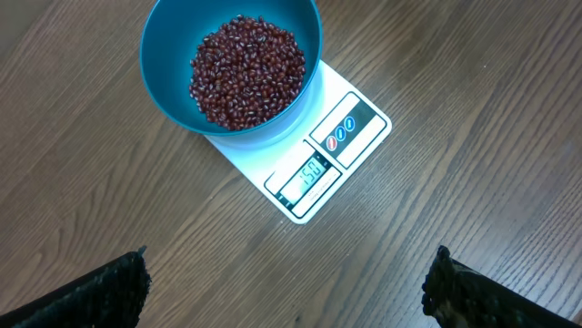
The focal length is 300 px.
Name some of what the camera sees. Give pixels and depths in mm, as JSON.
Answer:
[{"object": "scale", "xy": [366, 106], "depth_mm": 321}, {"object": "display", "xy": [308, 173], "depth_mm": 320}, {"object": "bowl", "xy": [164, 84], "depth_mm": 289}, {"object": "beans", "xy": [245, 70], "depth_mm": 306}]

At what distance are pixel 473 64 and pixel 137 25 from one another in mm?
427

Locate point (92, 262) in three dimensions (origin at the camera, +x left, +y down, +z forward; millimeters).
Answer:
(244, 119, 356)

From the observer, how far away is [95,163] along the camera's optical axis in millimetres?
376

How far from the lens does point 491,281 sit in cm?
7.3

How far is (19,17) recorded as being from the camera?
42.7 cm

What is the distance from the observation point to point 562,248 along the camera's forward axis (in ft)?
0.96

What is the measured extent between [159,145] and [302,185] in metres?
0.19

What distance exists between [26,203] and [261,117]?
0.34 metres

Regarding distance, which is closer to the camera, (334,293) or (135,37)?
(334,293)

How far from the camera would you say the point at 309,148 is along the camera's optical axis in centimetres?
32.1

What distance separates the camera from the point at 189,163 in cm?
35.9

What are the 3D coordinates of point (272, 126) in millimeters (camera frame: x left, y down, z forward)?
(20, -38, 292)

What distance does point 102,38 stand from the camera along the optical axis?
15.86 inches

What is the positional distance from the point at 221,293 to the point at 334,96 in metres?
0.25

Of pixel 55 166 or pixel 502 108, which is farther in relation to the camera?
pixel 55 166

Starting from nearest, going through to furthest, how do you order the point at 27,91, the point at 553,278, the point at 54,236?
the point at 553,278
the point at 54,236
the point at 27,91

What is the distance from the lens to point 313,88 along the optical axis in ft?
1.06
